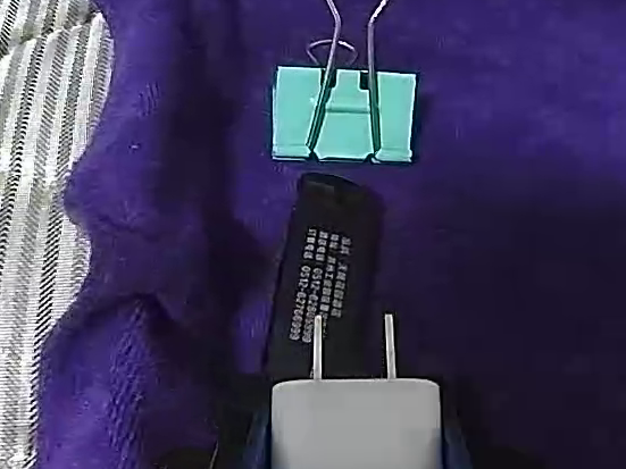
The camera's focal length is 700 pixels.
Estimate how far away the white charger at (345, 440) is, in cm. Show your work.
True size ~ 2.6 cm
Edge pixels: (271, 441), (441, 439)
Size in the image = sqrt((441 - 271)**2 + (441 - 439)**2) = 170 px
Depth = focal length * true size / size in the image = 700 * 2.6 / 170 = 10.7 cm
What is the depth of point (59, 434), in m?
0.129
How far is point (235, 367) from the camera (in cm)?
16.3
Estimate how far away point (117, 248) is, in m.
0.135
